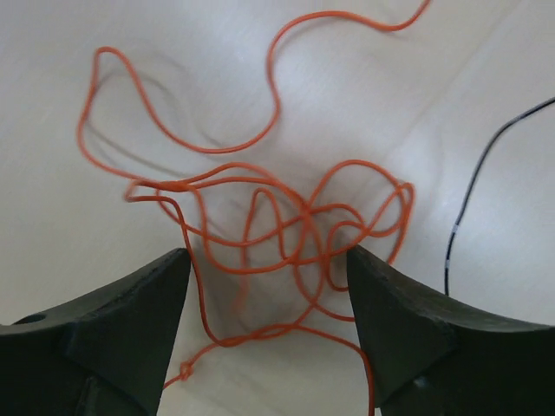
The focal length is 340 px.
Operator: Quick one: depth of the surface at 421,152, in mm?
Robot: 144 mm
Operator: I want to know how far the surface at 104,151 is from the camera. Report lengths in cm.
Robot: 15.2 cm
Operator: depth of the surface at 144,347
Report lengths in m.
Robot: 0.101 m
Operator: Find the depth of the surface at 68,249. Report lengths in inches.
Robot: 6.4 in
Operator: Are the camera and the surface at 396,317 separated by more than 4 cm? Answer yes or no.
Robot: Yes
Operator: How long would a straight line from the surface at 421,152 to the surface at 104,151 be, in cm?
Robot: 13.8 cm
